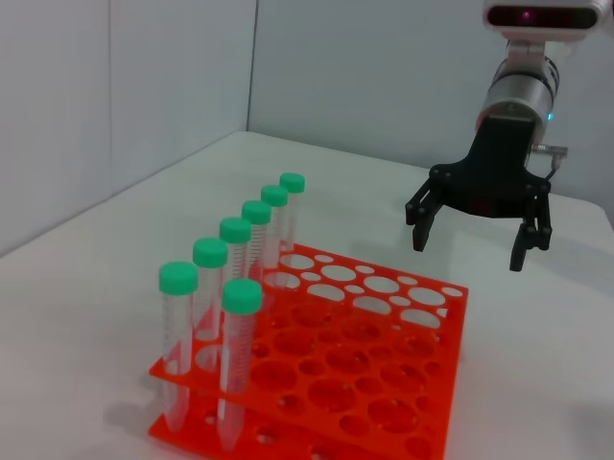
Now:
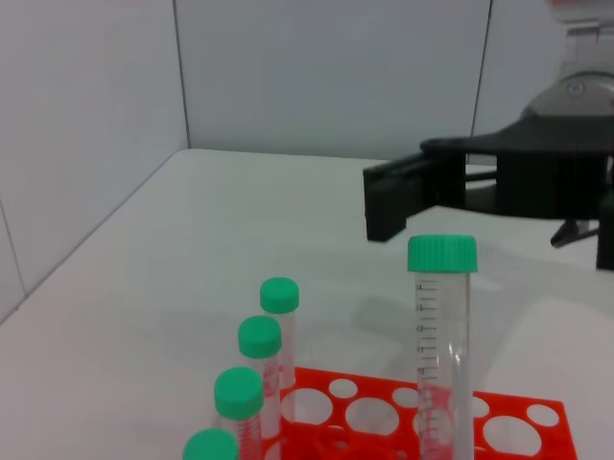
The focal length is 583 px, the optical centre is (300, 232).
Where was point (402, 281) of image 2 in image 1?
[390, 235]
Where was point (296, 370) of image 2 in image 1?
[295, 245]
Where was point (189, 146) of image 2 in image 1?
[247, 129]
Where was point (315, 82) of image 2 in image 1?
[354, 91]
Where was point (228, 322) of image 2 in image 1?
hidden
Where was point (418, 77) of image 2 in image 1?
[437, 98]
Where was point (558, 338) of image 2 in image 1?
[496, 285]
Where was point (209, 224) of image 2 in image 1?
[252, 179]
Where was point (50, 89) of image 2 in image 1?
[158, 52]
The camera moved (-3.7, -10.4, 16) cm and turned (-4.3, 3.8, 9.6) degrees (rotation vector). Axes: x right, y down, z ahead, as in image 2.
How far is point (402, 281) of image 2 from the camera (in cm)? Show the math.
In image 1: (390, 235)
Lens distortion: small
Corrected for the turn = (390, 235) rotated by (4.3, -3.8, -9.6) degrees = (347, 180)
Disparity in y = 180 - 281 = -101 px
Pixels from centre = 180 - 232 = -52 px
Depth = (focal length * move down - pixels from centre * move ahead) / disparity = (583 * (-10.4) - (-52) * 16) / (-101) = (-6063.2 - (-832)) / (-101) = -5231.2 / (-101) = 51.8 cm
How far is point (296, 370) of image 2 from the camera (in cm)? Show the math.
In image 1: (295, 245)
Lens distortion: small
Corrected for the turn = (295, 245) rotated by (4.3, -3.8, -9.6) degrees = (255, 205)
Disparity in y = 205 - 370 = -165 px
Pixels from centre = 205 - 232 = -27 px
Depth = (focal length * move down - pixels from centre * move ahead) / disparity = (583 * (-10.4) - (-27) * 16) / (-165) = (-6063.2 - (-432)) / (-165) = -5631.2 / (-165) = 34.1 cm
